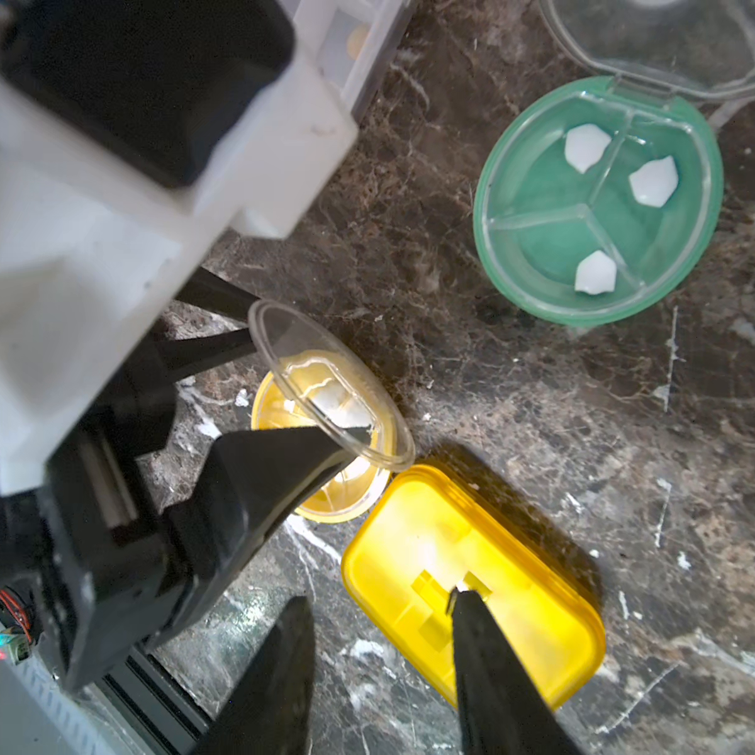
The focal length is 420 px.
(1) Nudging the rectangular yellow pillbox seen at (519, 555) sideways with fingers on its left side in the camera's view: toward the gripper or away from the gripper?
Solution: Away from the gripper
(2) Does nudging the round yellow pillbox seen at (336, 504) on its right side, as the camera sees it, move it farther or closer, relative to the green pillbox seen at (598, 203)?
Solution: Farther
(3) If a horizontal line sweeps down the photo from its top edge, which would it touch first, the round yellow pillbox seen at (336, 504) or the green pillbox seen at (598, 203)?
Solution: The green pillbox
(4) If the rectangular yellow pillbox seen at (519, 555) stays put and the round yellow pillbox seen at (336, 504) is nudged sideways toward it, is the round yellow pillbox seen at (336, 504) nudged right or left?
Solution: Right
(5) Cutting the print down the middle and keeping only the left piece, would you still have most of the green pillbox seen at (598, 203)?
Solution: No
